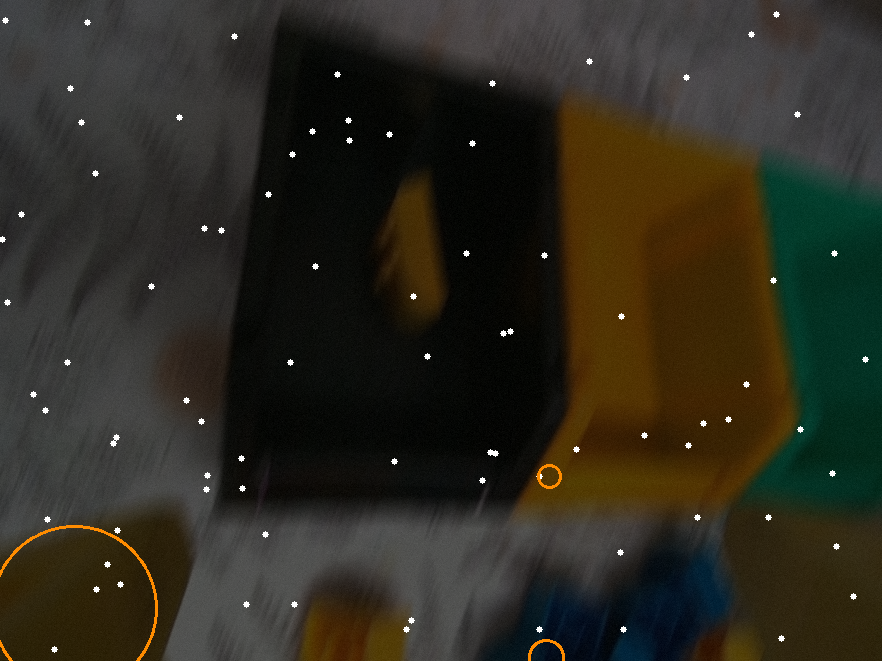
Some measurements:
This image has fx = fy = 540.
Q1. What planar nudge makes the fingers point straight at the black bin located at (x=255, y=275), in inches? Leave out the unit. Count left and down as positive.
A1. [2.5, -0.5]

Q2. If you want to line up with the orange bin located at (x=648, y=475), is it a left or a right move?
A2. right

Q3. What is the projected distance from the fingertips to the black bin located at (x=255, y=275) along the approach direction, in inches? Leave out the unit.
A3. 3.6

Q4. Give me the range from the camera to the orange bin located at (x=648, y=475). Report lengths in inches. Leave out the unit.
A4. 9.7

